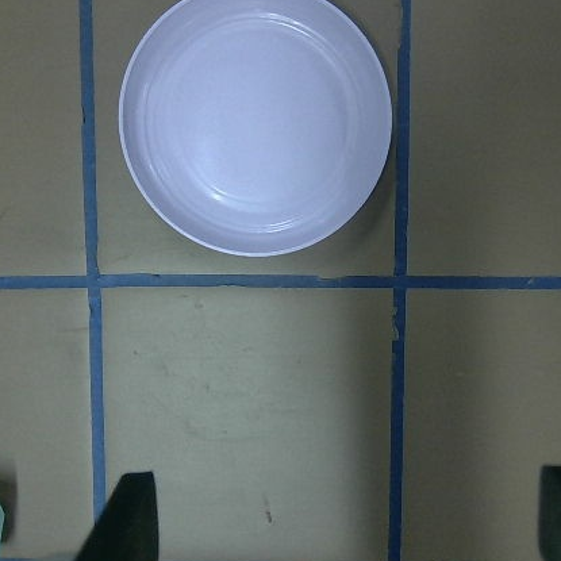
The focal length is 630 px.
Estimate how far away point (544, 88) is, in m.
0.482
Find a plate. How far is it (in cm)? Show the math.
Pixel: (254, 112)
Opposite edges: (119, 118), (391, 118)
Size in pixels = 391 - 119 = 272 px
Actual size: about 20.1 cm
Distance from the camera = focal length * actual size / size in pixels = 630 * 20.1 / 272 = 46.6 cm
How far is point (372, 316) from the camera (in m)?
0.501
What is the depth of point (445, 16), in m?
0.478
